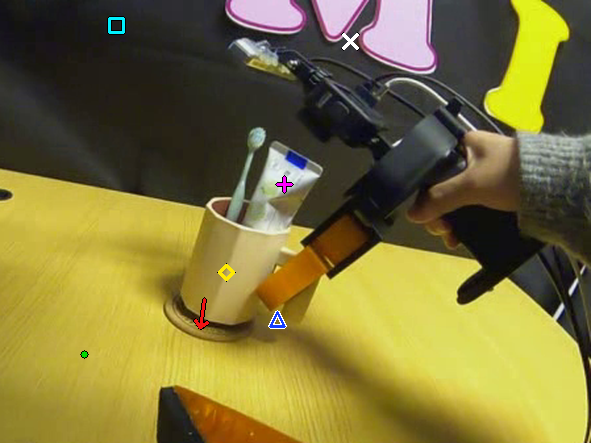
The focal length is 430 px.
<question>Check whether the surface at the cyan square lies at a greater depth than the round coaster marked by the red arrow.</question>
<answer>Yes.</answer>
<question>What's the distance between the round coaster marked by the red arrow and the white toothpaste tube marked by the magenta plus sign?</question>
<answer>Approx. 16.1 centimeters.</answer>
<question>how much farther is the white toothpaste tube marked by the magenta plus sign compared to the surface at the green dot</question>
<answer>Approx. 6.1 centimeters.</answer>
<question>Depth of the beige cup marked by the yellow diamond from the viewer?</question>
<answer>Approx. 35.4 centimeters.</answer>
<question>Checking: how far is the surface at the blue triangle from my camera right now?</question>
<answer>Approx. 43.4 centimeters.</answer>
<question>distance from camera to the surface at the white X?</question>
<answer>Approx. 60.2 centimeters.</answer>
